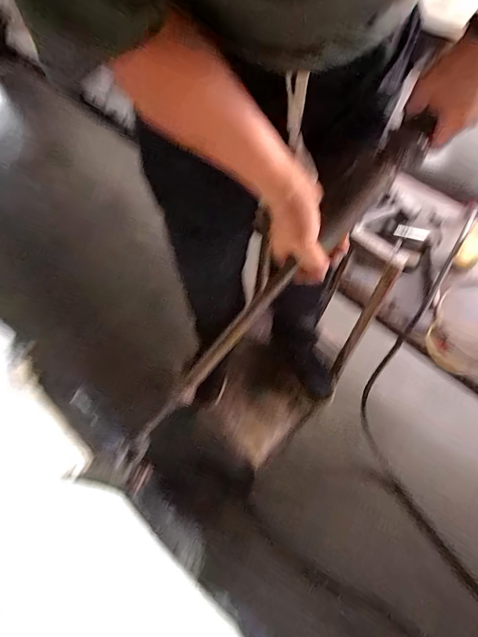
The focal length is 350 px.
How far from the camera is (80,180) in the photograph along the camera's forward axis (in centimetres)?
158.3

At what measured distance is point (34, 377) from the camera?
0.734 m

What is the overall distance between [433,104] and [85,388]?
3.529 ft

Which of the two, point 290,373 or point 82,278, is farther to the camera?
point 82,278

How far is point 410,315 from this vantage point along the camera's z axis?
1.029 metres

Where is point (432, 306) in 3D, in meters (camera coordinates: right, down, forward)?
(0.561, -0.035, 1.013)

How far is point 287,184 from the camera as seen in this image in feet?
1.345

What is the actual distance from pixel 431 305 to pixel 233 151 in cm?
86.3

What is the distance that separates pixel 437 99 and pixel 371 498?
136.6cm

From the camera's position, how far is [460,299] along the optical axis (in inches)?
43.16

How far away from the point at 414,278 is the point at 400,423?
719 millimetres

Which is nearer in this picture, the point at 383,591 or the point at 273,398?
the point at 273,398

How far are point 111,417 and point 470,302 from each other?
1189 millimetres

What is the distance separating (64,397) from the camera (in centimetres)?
102.0

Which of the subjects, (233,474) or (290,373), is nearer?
(290,373)

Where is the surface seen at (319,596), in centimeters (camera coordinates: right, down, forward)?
(27.1, 93.7, 117.6)

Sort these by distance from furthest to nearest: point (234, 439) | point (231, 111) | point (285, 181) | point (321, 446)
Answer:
1. point (321, 446)
2. point (234, 439)
3. point (285, 181)
4. point (231, 111)

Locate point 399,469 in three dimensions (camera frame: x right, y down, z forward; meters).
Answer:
(0.655, 0.616, 1.424)

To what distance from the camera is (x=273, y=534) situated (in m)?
1.256

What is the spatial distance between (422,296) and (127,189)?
135.0 centimetres

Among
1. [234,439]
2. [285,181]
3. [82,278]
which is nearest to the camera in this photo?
[285,181]

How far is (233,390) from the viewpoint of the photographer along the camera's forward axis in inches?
40.79

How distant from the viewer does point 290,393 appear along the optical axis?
1.003 metres
